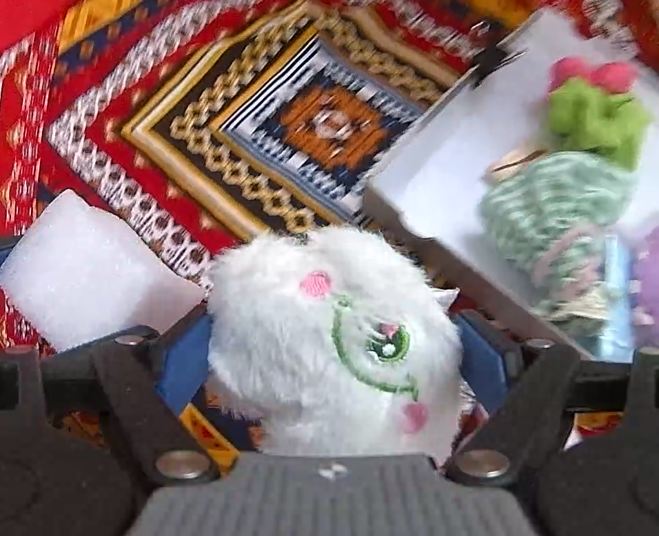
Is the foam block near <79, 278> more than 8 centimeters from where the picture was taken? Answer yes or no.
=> Yes
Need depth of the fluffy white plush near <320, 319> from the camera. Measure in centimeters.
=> 11.7 centimeters
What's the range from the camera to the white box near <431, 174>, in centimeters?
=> 29.7 centimeters
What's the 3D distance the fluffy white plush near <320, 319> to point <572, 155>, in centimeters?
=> 18.8 centimeters
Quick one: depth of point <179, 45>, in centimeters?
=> 33.1 centimeters
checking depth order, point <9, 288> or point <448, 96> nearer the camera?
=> Point <9, 288>
